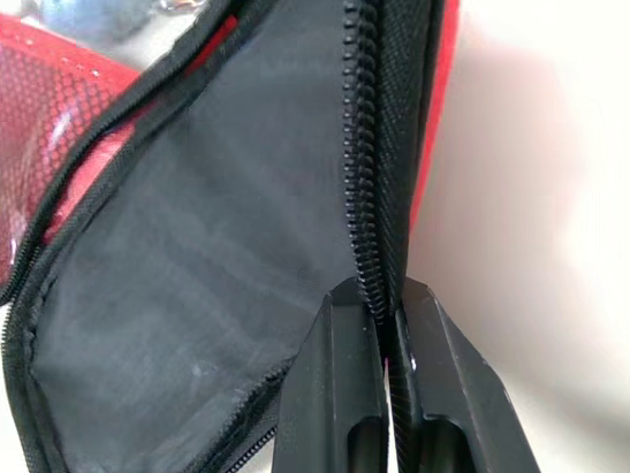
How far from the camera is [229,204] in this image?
0.507ft

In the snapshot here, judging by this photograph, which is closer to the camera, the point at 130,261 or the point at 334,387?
the point at 334,387

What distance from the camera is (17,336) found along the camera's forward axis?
0.583 ft

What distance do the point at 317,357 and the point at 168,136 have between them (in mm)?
137

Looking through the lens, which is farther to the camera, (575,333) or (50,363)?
(50,363)

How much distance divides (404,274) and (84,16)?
232 mm

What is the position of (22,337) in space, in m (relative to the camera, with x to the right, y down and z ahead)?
(-0.114, 0.040, 0.177)

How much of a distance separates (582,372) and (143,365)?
0.132m

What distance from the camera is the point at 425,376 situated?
2.54 inches

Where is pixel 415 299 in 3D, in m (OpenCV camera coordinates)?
(0.017, 0.011, 0.077)

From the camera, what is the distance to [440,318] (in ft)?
0.238

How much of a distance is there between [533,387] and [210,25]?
0.165m

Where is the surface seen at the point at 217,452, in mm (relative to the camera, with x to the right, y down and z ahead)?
(-27, 59, 122)

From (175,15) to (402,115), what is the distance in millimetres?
204

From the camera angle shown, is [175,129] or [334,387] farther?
[175,129]

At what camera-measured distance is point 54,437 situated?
15.3cm

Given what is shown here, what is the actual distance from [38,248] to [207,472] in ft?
0.407

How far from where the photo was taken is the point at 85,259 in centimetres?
17.8

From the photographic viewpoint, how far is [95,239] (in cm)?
18.0

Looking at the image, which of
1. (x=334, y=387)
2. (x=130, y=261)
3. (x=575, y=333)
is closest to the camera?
(x=334, y=387)

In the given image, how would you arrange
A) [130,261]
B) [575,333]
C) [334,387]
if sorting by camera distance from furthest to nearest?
[130,261], [575,333], [334,387]

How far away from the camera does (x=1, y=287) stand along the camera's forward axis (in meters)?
0.193

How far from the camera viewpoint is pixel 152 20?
0.230m
